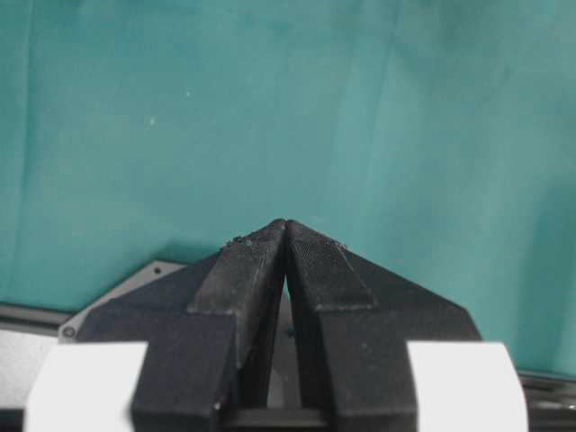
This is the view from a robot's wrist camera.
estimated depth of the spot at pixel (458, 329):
6 centimeters
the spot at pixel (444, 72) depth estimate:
37 centimeters
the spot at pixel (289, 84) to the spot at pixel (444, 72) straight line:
10 centimeters
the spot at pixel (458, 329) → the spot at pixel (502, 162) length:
35 centimeters
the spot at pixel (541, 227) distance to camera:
39 centimeters
